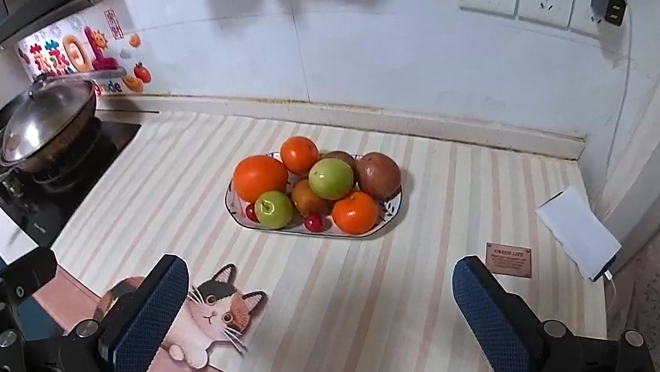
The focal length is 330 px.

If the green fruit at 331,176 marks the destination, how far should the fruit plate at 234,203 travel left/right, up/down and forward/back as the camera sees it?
right: 152mm, then up: 46mm, then back: 89mm
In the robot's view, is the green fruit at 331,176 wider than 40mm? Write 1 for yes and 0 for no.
1
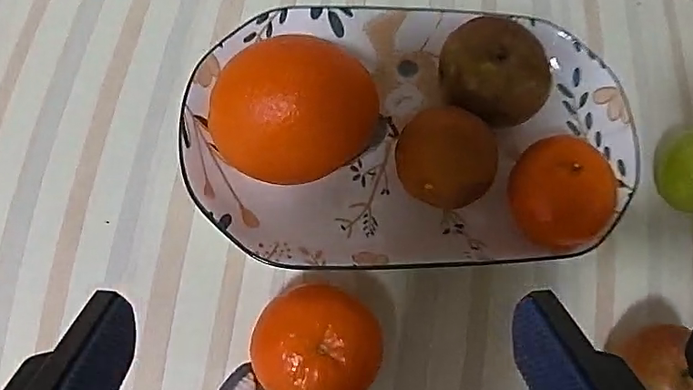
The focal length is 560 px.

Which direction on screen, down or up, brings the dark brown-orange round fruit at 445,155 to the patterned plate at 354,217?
down
